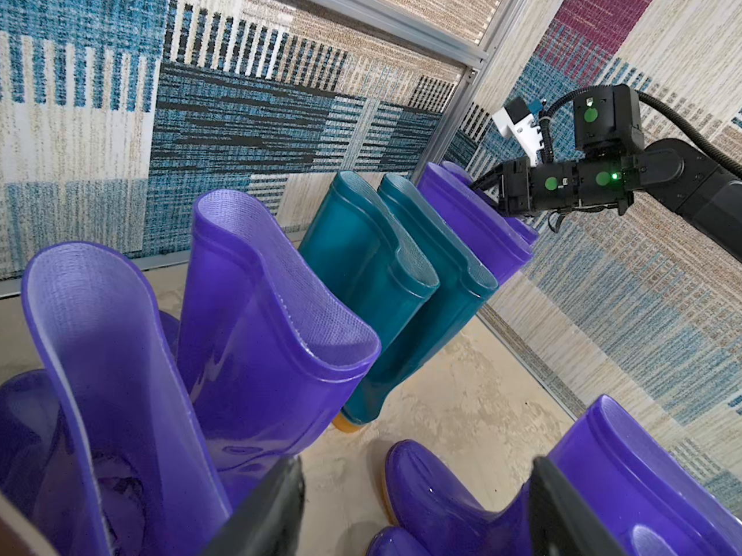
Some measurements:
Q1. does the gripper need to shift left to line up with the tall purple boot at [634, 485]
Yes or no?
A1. No

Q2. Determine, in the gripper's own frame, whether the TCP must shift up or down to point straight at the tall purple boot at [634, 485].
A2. Down

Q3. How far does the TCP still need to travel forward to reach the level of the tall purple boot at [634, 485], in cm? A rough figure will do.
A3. 13 cm

